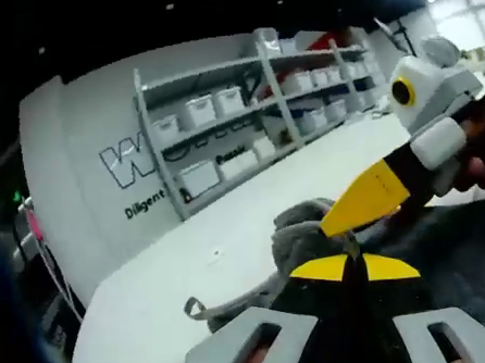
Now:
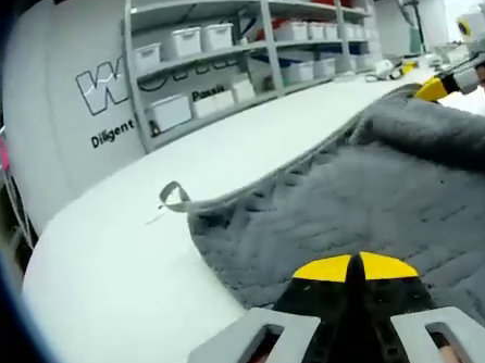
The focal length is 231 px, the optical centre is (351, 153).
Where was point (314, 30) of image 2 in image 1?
[318, 77]
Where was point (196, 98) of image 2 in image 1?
[220, 161]
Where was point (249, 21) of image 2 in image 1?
[255, 80]
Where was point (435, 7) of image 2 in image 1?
[425, 25]
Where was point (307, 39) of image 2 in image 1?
[313, 87]
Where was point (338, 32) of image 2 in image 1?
[341, 73]
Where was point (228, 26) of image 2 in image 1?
[236, 90]
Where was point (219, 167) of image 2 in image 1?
[257, 217]
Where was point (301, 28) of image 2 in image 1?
[305, 78]
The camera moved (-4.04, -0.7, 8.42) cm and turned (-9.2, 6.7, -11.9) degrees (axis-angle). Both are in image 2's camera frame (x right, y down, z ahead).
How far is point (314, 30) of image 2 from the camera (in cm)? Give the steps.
Match in image 1: (318, 77)
Lens distortion: too large to triangulate
Depth by eye ≈ 288.2 cm
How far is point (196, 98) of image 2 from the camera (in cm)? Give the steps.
Match in image 1: (220, 161)
Lens distortion: too large to triangulate
Depth by eye ≈ 209.5 cm
